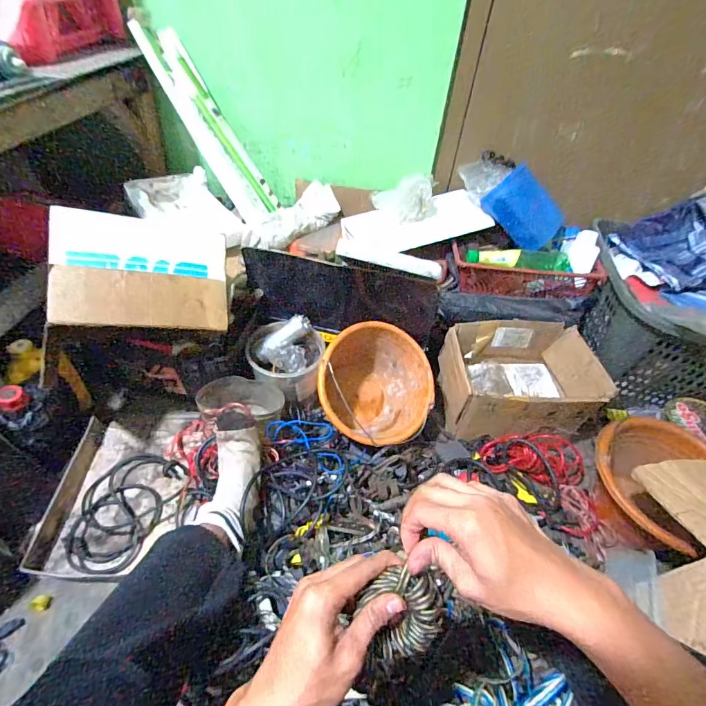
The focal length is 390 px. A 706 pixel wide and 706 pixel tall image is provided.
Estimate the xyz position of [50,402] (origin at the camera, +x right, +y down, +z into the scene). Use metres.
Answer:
(-0.561, 0.092, 0.728)

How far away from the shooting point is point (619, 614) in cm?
25.2

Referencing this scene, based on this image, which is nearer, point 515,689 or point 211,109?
point 515,689

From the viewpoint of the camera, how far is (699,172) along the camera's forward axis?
891mm

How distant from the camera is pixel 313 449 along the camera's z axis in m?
0.785

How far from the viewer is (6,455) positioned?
665 millimetres

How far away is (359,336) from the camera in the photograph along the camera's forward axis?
826 mm

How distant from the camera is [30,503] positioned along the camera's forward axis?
27.02 inches

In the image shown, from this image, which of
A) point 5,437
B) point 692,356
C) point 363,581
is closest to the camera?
point 363,581

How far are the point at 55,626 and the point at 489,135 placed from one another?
130.7cm

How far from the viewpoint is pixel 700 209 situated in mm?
922

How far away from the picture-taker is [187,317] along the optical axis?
686 millimetres

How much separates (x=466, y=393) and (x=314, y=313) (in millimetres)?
386

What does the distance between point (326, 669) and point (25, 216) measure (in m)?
0.867

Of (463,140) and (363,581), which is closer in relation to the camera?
(363,581)

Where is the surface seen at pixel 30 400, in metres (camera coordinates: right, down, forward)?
(-0.572, 0.084, 0.696)

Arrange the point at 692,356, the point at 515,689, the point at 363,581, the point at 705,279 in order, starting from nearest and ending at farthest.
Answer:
the point at 363,581 → the point at 515,689 → the point at 692,356 → the point at 705,279

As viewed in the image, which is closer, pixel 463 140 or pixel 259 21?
pixel 259 21

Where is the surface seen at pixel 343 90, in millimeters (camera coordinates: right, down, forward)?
(-21, -597, 891)

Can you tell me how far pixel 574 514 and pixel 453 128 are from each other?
0.895m

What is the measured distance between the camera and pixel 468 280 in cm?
93.3

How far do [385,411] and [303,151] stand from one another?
2.272 ft

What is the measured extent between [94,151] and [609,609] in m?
1.078
